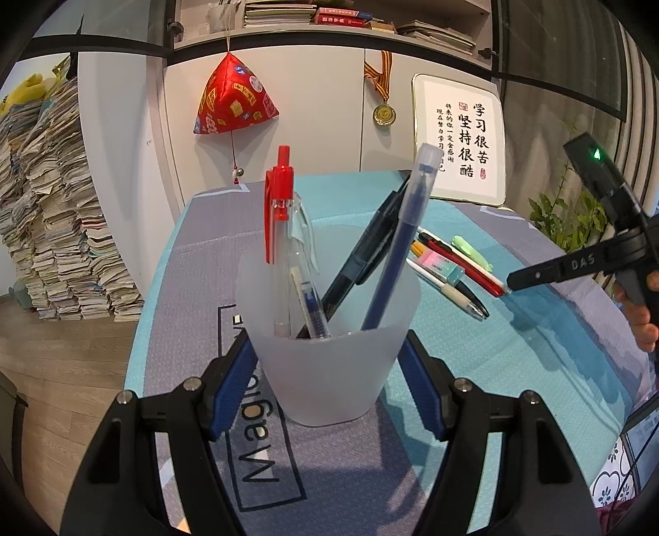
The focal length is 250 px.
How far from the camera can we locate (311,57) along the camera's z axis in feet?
1.511

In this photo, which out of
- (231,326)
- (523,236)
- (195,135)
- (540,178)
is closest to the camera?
(231,326)

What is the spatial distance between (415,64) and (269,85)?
1.352ft

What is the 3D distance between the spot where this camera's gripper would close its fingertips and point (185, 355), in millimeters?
120

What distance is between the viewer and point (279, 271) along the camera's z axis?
0.111 m

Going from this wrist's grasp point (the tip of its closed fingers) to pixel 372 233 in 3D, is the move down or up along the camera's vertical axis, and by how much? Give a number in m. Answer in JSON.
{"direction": "up", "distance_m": 0.049}

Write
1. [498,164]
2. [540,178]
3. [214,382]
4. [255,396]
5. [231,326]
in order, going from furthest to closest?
[540,178]
[498,164]
[231,326]
[255,396]
[214,382]

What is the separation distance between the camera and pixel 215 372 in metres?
0.079

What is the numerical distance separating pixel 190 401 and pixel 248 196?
375 mm

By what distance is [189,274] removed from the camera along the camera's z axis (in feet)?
0.770

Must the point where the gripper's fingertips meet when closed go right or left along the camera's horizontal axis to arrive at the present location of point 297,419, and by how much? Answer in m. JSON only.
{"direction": "left", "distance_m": 0.019}

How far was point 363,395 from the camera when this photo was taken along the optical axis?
0.352ft

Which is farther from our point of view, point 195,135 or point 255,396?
point 195,135

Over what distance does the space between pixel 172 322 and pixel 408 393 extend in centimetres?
19.6

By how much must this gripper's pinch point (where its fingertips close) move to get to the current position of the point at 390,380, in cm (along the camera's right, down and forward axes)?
(4.0, 4.0, 2.6)

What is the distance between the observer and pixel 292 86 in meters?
0.501

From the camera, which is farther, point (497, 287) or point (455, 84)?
point (455, 84)

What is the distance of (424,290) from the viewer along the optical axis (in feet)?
0.741

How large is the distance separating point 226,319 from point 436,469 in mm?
189

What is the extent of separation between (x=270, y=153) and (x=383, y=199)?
1.248 feet

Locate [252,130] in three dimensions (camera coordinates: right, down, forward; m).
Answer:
(-0.201, -0.351, 0.548)

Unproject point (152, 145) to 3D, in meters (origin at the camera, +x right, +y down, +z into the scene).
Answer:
(-0.429, -0.296, 0.438)

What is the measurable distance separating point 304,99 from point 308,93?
0.019 metres

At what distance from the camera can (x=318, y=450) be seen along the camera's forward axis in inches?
4.63

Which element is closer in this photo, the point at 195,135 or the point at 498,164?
the point at 498,164

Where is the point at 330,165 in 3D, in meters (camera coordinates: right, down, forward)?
(-0.004, -0.289, 0.666)

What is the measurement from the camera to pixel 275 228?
4.12 inches
